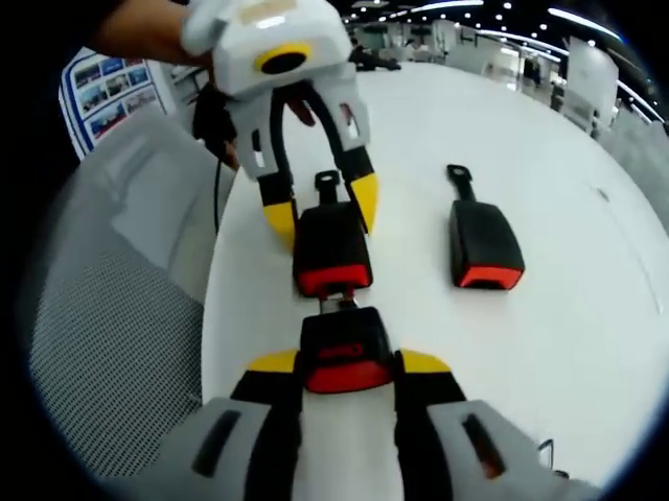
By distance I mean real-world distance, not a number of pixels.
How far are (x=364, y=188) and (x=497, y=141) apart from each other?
0.29 meters

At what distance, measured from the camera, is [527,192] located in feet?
0.60

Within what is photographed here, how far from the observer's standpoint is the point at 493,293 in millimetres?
132

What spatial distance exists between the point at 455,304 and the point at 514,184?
0.19m

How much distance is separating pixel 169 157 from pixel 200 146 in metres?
0.07

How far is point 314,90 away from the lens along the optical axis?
116 mm

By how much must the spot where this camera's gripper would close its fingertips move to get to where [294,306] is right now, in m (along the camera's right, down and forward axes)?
(-0.039, -0.025, 0.029)

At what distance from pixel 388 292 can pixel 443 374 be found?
77mm

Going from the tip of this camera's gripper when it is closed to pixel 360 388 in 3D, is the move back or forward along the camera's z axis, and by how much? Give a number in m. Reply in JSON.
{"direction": "back", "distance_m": 0.023}

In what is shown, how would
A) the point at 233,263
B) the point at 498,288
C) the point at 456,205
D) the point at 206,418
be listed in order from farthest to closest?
the point at 233,263, the point at 456,205, the point at 498,288, the point at 206,418

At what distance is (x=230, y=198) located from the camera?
0.25 metres

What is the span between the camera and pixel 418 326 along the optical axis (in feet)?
0.43

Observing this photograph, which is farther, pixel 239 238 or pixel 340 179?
pixel 340 179

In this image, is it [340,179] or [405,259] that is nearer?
[405,259]

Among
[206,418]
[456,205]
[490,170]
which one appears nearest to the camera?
[206,418]

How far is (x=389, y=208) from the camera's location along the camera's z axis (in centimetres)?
19.6

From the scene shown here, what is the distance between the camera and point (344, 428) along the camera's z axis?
0.10m

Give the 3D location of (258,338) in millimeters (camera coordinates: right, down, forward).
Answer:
(-60, 59, 142)

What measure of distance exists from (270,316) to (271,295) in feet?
0.06

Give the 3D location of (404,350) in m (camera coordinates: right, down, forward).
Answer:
(0.032, 0.049, 0.104)

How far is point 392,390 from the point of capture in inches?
4.36

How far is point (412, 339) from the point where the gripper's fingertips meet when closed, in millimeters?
41

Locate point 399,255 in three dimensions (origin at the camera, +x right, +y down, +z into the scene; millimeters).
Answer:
(44, -1, 165)

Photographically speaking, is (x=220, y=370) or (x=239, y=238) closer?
(x=220, y=370)

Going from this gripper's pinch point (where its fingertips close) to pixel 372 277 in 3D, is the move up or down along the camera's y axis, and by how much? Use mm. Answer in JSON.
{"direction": "up", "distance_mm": 48}

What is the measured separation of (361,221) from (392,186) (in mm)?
69

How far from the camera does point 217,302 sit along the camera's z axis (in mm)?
165
